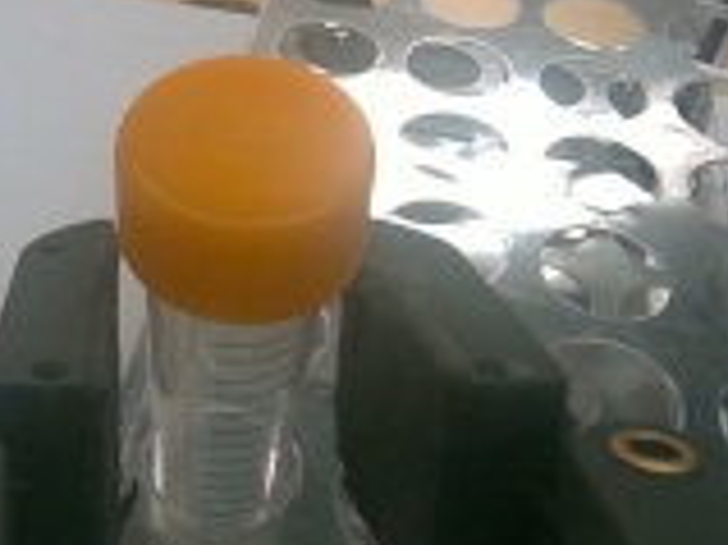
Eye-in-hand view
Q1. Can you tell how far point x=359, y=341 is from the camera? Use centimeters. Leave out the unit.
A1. 9

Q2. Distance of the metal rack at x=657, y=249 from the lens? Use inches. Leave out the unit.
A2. 6

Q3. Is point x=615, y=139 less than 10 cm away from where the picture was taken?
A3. no

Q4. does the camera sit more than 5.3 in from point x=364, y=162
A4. no

